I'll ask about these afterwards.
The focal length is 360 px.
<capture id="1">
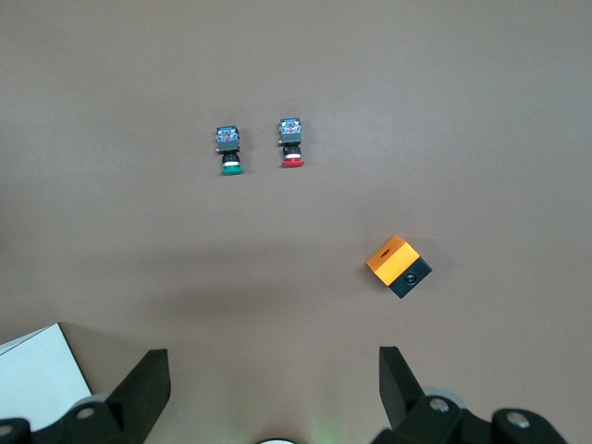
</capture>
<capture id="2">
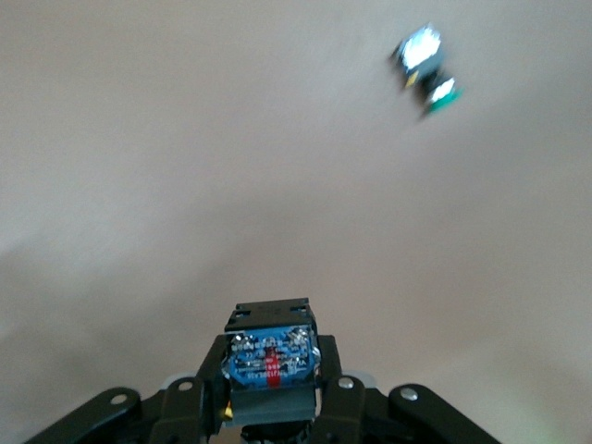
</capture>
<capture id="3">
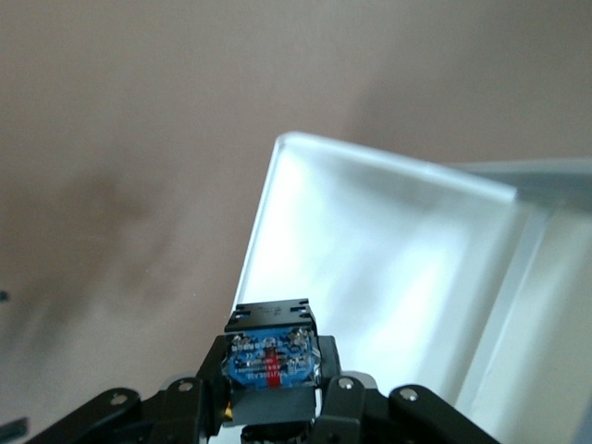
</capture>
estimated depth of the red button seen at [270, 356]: 134mm
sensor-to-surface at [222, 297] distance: 389mm
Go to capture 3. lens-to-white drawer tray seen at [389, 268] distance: 293mm
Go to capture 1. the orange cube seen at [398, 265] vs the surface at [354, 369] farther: the surface at [354, 369]
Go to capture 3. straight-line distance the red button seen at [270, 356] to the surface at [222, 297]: 267mm
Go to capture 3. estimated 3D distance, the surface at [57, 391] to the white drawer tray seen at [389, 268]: 399mm
